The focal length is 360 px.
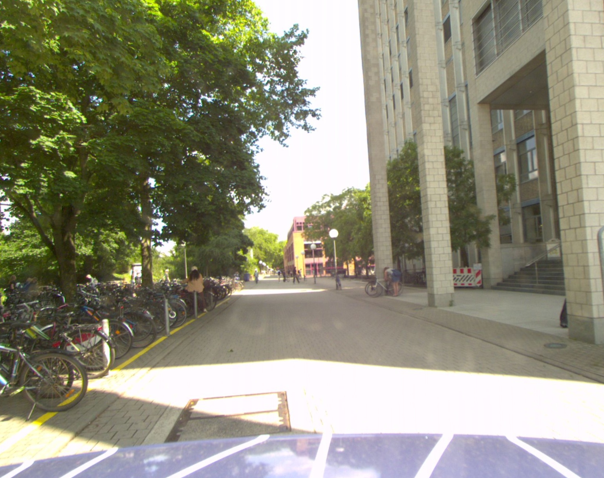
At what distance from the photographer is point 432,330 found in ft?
26.0

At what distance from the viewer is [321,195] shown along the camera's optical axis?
56.6m

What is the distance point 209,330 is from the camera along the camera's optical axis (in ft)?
31.4

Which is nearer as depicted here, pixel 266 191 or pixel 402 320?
pixel 402 320

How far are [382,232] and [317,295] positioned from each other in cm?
677

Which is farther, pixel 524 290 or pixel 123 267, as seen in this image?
pixel 123 267

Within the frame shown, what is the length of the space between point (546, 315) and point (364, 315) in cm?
495

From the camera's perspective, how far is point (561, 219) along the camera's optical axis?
5539mm

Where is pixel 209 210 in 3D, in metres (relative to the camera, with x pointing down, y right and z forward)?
(-0.84, -2.74, 11.16)

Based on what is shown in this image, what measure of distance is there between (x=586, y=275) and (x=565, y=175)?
1.61 m

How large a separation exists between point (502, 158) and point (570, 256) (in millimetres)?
23477

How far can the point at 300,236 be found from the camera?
239 feet

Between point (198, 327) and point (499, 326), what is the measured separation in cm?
768

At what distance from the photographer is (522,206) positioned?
22.4m

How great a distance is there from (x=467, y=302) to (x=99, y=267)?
30440 mm

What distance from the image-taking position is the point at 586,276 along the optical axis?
508 cm

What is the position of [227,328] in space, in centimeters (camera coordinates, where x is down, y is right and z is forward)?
(243, -194, 969)

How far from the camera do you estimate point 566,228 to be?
18.0 ft

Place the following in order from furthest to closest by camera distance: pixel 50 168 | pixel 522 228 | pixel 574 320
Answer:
pixel 522 228 > pixel 50 168 > pixel 574 320

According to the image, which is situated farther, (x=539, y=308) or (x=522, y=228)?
(x=522, y=228)

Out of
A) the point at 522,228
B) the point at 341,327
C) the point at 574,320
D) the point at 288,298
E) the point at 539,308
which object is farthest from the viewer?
the point at 522,228

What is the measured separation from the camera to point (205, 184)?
958cm

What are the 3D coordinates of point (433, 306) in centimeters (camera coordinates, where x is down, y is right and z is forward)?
(203, 401, 1040)
